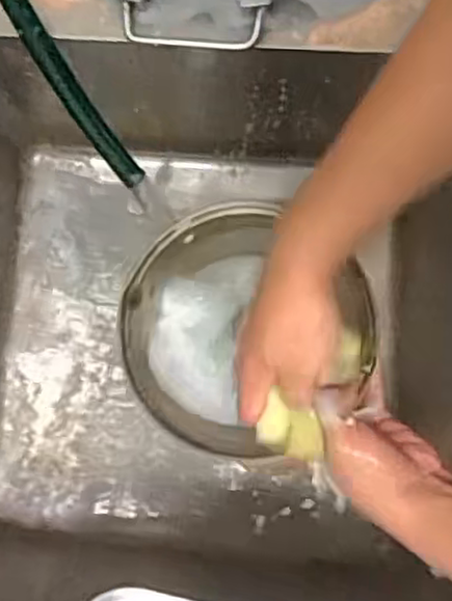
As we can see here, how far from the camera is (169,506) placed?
2.690 feet

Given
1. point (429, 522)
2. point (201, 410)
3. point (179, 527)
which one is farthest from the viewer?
point (179, 527)

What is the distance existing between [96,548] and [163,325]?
0.920ft

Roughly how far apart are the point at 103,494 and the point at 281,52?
518 millimetres

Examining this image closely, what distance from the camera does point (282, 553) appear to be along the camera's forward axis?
0.803 meters

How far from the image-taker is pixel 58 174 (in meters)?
0.844

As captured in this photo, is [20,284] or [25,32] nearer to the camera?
[25,32]

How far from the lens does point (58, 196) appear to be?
0.844m

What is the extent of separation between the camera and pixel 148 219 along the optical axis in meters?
0.860

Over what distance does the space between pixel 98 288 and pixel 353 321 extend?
0.380 m

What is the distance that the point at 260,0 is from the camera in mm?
539

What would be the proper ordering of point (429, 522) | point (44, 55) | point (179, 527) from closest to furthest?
point (429, 522) → point (44, 55) → point (179, 527)

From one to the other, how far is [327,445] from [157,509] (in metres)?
0.355

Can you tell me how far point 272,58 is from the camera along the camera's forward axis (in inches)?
22.84

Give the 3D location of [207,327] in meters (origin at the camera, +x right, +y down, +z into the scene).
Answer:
(-0.017, 0.023, 0.638)

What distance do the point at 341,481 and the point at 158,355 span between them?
188mm

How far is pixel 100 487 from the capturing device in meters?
0.814

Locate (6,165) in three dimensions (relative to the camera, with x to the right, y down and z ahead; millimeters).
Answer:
(-262, -161, 821)

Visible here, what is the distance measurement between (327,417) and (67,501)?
15.97 inches

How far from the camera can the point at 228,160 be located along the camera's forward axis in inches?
33.11

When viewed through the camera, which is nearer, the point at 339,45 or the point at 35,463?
the point at 339,45

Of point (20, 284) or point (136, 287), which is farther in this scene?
point (20, 284)

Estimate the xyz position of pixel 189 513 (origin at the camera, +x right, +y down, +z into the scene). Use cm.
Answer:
(-4.2, 23.5, 82.0)
